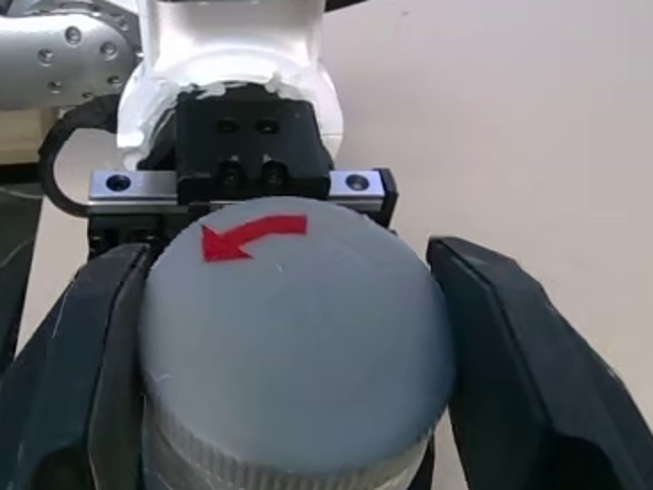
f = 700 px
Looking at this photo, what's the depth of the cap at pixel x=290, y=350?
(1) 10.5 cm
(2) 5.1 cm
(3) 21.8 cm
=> (1)
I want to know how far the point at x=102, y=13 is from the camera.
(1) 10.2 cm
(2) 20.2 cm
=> (2)
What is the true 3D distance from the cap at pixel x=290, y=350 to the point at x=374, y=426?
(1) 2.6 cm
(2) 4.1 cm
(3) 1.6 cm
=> (3)
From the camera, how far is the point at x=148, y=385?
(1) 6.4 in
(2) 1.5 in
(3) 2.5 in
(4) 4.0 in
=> (4)
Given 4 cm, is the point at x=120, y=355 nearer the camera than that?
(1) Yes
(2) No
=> (2)
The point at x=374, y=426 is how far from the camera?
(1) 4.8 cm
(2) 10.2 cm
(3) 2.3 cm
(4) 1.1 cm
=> (2)
